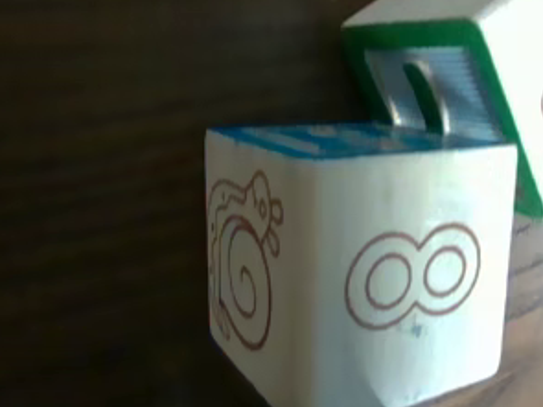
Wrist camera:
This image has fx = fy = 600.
Prompt: What's the camera's distance to pixel (23, 234)?
Response: Depth: 7.5 centimeters.

Prompt: Length of the straight line joining pixel (15, 175) and pixel (23, 234)?
Response: Estimated: 0.7 centimeters.

Prompt: From the camera, how far is pixel (345, 30)?
Response: Pixel (345, 30) sits about 8.7 centimeters away.

Prompt: Depth estimate for pixel (15, 175), please.
Response: Looks like 7.3 centimeters.

Prompt: Pixel (466, 380) is how far from the camera?
Response: Depth: 7.3 centimeters.

Prompt: how far away is pixel (433, 356) from the camera in this shot
Response: 7.0 centimeters, roughly.

Prompt: Could you estimate how far pixel (400, 63) is from the camera?
Response: Looks like 7.9 centimeters.

